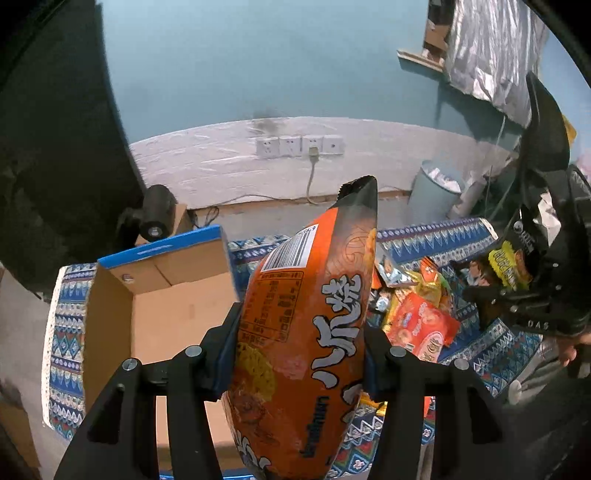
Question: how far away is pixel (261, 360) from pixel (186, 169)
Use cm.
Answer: They're about 89.9 cm apart.

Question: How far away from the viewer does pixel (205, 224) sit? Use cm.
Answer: It's 94.6 cm away.

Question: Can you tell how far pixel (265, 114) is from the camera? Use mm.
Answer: Pixel (265, 114) sits about 691 mm away.

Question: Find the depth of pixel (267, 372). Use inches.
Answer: Estimated at 3.0 in.

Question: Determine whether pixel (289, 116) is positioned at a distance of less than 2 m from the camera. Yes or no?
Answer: Yes.

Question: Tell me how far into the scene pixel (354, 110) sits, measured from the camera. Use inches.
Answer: The camera is 28.3 in from pixel (354, 110).

